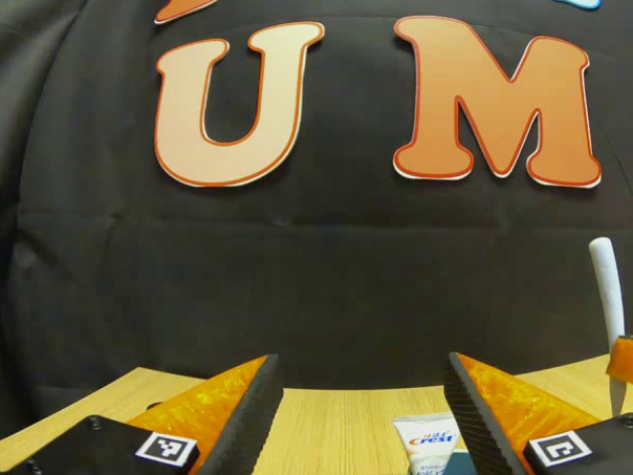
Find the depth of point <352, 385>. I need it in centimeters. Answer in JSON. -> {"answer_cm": 56}
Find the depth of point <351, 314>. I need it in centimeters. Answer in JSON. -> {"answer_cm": 54}
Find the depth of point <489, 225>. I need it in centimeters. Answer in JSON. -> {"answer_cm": 49}
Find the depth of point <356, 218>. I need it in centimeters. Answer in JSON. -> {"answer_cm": 52}
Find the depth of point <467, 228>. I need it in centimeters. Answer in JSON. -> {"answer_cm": 50}
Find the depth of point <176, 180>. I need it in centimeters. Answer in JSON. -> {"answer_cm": 55}
